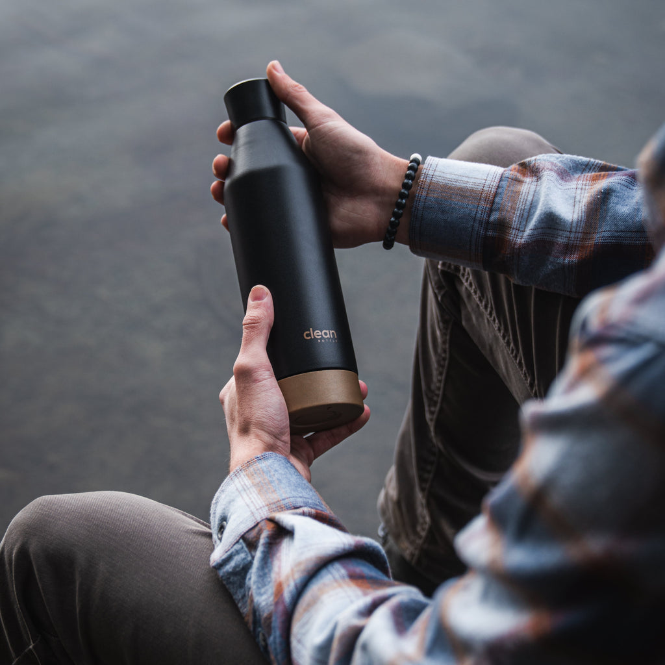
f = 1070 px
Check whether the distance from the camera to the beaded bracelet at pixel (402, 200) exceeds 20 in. yes
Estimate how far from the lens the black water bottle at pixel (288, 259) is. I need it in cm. 72.9 cm
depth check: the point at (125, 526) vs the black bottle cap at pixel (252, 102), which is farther the black bottle cap at pixel (252, 102)
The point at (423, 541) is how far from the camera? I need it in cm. 88.2 cm
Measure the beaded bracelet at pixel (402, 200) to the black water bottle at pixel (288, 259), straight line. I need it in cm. 11.9 cm
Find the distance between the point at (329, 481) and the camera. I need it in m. 1.078 m
